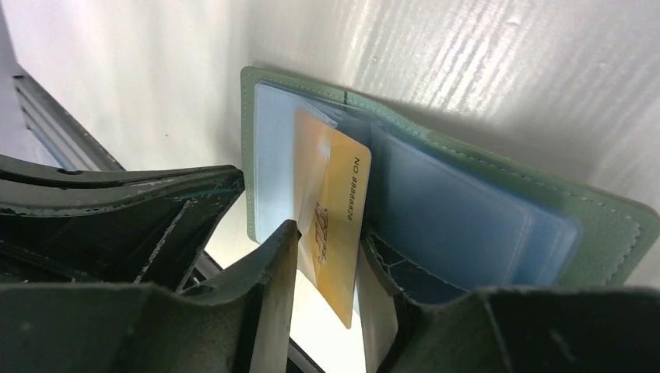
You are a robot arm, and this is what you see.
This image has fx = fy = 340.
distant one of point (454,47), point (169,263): point (169,263)
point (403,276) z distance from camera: 84 mm
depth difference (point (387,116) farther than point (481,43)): 26 mm
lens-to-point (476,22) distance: 100 mm
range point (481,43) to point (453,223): 58 mm
